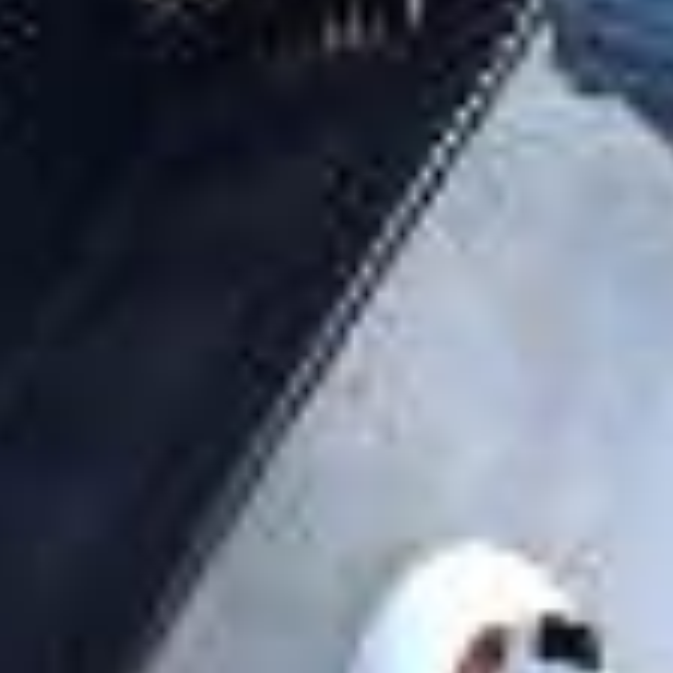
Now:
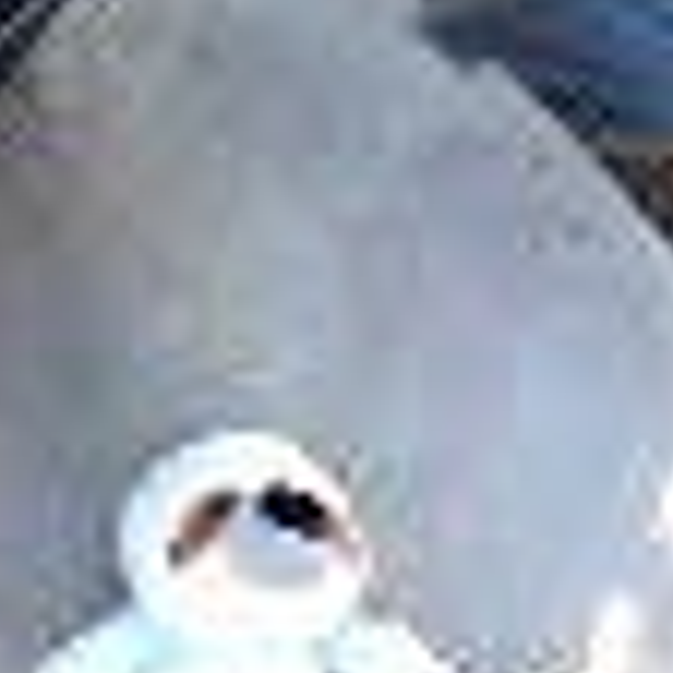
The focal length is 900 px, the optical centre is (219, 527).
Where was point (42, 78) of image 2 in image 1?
hidden
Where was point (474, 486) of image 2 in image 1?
[636, 543]
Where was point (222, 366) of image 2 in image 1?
[415, 469]
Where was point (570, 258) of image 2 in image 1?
out of view
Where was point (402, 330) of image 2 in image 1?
[571, 399]
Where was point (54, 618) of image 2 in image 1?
out of view
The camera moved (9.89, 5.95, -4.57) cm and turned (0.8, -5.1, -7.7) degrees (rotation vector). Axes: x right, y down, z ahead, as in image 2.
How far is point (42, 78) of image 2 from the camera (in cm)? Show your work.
Same point in image 1: hidden, so can't triangulate
Estimated depth: about 30.9 cm
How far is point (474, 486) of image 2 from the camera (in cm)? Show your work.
Same point in image 1: (636, 543)
Lens distortion: too large to triangulate
Estimated depth: about 40.8 cm
